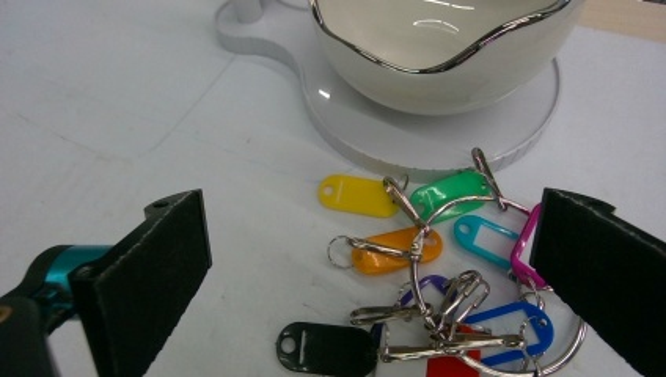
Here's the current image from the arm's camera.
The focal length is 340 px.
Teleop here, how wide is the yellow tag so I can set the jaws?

2.1 cm

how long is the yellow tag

4.4 cm

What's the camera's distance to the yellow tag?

19.7 cm

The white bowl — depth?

21.8 cm

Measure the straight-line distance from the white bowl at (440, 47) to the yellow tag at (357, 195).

11.1 cm

